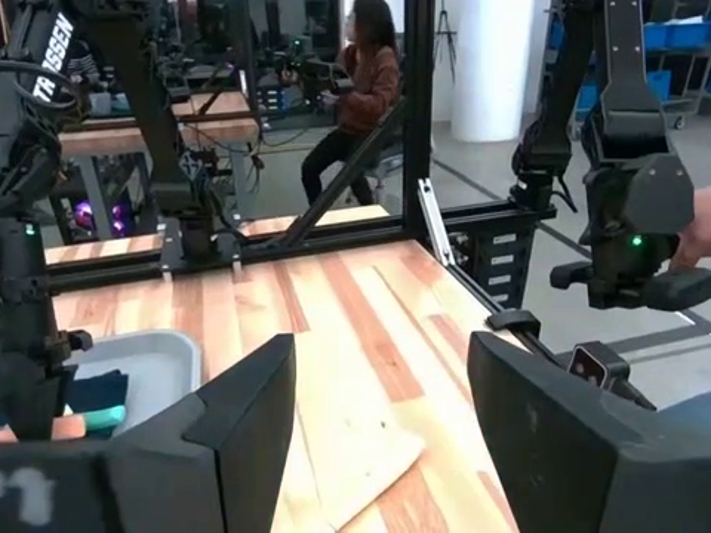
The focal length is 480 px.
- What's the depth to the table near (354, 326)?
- 61.0 cm
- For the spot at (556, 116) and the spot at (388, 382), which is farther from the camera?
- the spot at (556, 116)
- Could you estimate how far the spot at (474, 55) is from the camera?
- 422.3 cm
